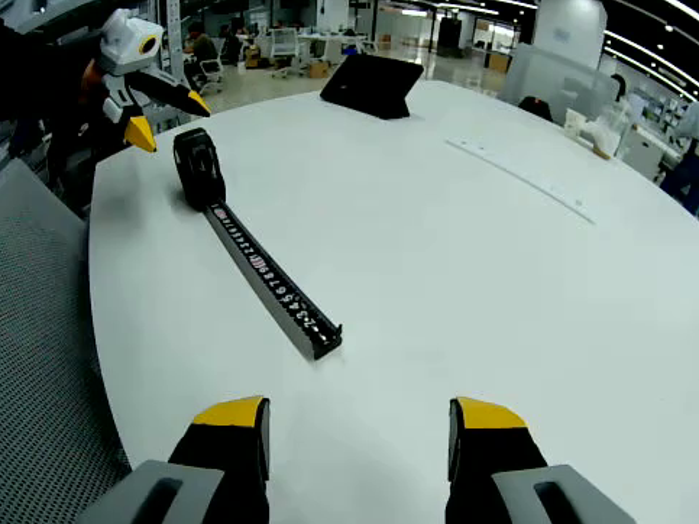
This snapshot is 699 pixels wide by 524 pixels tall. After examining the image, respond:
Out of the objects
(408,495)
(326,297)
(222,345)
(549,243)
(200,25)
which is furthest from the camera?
(200,25)

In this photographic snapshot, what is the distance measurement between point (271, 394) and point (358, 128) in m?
0.46

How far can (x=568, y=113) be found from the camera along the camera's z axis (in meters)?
0.65

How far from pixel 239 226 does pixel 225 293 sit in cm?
7.9

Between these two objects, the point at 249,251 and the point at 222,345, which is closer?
the point at 222,345

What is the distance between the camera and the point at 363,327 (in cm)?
22.0

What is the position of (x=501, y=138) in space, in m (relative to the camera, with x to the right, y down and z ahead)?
(0.310, -0.251, 0.536)

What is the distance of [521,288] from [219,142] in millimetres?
505

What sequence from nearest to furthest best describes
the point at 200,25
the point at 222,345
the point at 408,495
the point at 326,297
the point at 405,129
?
1. the point at 408,495
2. the point at 222,345
3. the point at 326,297
4. the point at 405,129
5. the point at 200,25

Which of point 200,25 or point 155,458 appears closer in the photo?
point 155,458

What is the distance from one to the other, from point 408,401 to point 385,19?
21.211 feet

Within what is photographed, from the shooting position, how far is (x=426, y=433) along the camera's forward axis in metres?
0.16

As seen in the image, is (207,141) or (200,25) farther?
(200,25)

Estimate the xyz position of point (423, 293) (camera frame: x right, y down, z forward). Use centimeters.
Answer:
(6.0, 2.6, 24.5)

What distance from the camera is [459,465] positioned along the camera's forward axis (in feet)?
0.22

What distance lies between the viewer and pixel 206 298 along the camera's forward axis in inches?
9.26

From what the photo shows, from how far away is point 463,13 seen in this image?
418.9 centimetres

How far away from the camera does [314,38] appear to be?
11.466 feet

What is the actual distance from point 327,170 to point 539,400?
35.1cm

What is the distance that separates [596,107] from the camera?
2.282 ft

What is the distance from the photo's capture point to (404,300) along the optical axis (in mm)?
240

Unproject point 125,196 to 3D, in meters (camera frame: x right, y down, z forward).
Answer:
(-0.334, -0.094, 0.360)

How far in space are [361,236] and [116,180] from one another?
436mm
